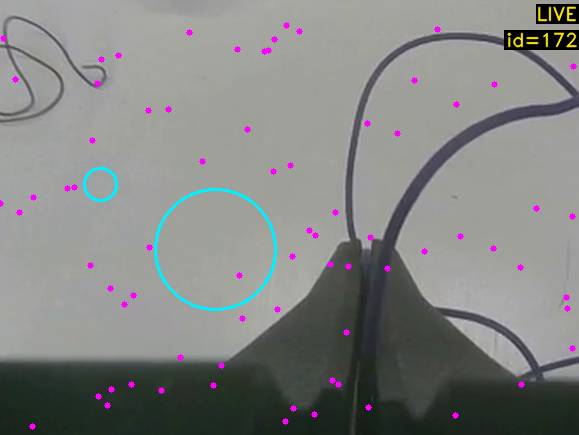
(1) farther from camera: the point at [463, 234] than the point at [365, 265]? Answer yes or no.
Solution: yes
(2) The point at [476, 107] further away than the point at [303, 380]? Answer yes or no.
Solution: yes
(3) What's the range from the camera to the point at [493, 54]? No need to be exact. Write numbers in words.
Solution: fifty-one centimetres
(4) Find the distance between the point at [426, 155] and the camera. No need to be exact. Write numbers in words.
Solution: fifty centimetres
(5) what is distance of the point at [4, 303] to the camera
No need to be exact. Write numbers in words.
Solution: fifty-two centimetres
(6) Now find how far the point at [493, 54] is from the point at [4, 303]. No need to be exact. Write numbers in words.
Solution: forty-two centimetres
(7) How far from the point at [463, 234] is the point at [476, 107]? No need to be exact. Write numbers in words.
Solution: ten centimetres
